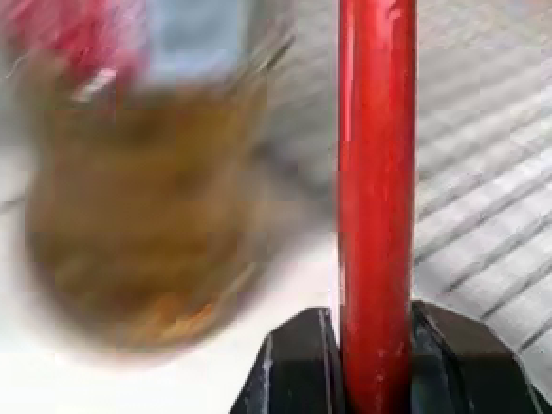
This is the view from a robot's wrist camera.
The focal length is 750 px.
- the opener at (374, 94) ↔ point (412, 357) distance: 26 millimeters
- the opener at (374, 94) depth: 70 millimeters
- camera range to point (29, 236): 167 millimeters
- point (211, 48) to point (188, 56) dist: 4 millimeters
